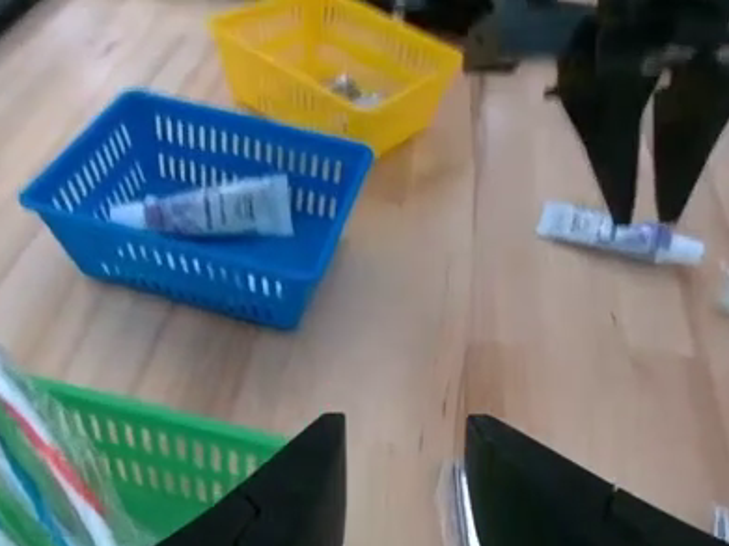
Still short of the yellow bin at (293,43) after the jaws advance 37 in straight ahead? True or false?
false

Which direction, left or right, aligns the end effector with the blue bin at (165,146)? Tell me briefly.
Left, I think.

How far does the hand need to go straight ahead to be even with the white cap at (687,250)? Tell me briefly.
11.1 in or so.

